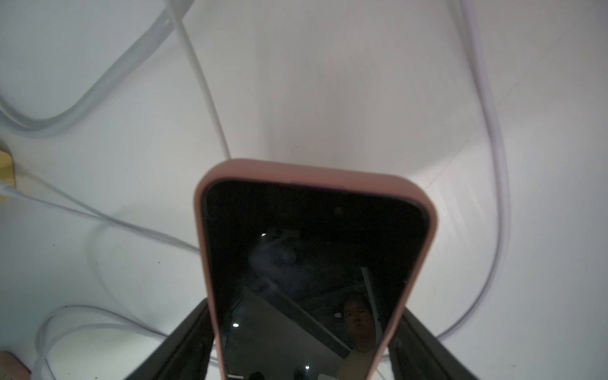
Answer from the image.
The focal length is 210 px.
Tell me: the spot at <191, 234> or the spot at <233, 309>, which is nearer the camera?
The spot at <233, 309>.
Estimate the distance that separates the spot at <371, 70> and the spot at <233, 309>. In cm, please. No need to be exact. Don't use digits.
Thirteen centimetres.
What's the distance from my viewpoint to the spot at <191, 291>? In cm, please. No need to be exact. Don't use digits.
Nineteen centimetres.
